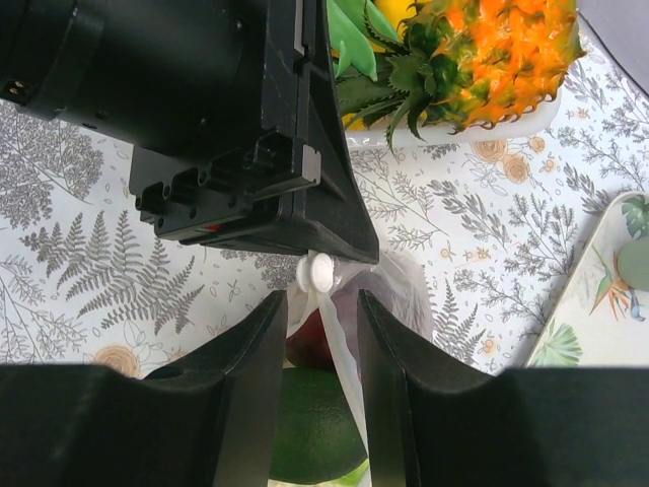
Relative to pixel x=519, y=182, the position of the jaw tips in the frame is lower.
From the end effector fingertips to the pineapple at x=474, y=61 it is 183 mm.
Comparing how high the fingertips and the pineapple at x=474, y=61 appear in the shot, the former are lower.
